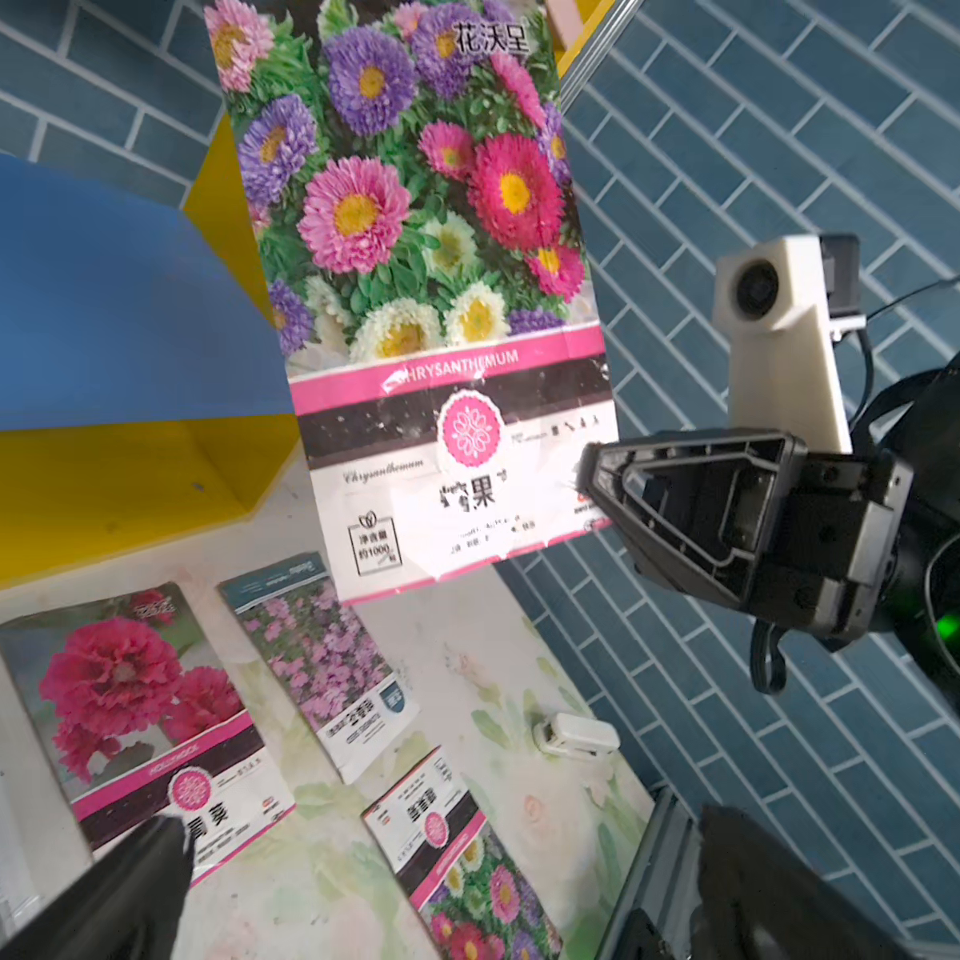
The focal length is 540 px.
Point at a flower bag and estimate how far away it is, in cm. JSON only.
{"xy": [397, 118], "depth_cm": 17.4}
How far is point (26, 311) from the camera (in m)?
0.266
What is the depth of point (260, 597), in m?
0.437
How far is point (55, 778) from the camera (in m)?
0.282
